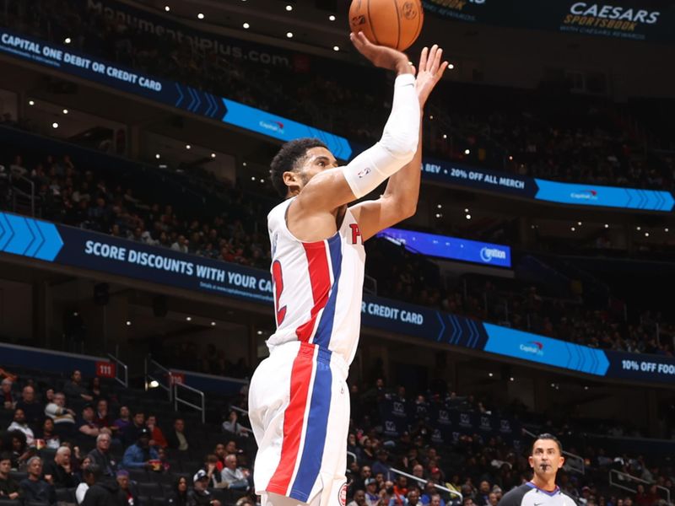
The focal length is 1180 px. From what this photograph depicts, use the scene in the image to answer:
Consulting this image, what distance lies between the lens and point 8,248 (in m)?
23.2

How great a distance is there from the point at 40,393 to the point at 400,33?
15.6 metres

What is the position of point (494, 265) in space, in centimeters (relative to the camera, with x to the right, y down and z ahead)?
(512, 40, 3847)

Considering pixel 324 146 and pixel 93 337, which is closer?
pixel 324 146

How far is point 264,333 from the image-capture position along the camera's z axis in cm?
3347

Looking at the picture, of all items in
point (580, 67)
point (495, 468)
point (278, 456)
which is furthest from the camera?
point (580, 67)

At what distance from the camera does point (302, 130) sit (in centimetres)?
3281

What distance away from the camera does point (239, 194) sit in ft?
104

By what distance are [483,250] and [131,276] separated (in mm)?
15810

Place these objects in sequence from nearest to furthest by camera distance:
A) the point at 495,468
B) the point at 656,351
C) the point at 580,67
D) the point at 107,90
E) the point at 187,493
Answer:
the point at 187,493
the point at 495,468
the point at 107,90
the point at 656,351
the point at 580,67

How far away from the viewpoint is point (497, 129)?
135ft

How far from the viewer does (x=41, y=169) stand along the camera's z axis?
1019 inches

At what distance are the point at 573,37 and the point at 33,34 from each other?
23.1m

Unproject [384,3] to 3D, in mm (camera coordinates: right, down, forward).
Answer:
(196, -1043, 4922)

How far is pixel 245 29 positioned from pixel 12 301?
13.6 meters

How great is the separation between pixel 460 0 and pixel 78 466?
24821 millimetres

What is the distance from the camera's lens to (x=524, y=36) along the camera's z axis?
43312 millimetres

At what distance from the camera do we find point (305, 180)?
4.71m

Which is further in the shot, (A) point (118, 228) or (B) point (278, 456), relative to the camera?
(A) point (118, 228)

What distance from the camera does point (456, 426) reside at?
2872cm

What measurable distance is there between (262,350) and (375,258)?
4.29 meters

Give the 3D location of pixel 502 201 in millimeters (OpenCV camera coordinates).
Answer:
(5676, -1757, 40469)
